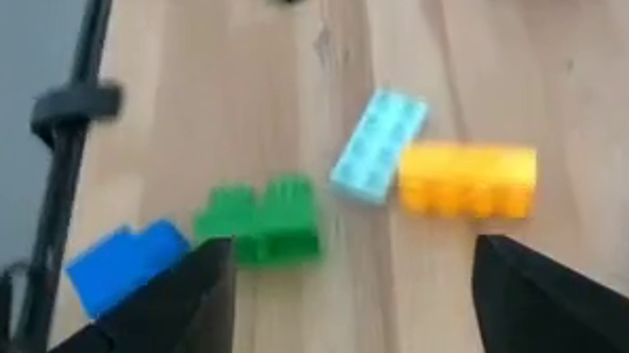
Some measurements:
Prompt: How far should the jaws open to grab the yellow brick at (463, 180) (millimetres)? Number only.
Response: 34

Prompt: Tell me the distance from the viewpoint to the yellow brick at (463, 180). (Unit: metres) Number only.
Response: 0.325

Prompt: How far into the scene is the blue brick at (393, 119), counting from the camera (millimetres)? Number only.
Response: 377

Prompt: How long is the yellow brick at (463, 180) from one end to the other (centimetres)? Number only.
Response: 6.3

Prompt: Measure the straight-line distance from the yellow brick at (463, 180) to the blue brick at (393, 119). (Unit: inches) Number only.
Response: 2.6

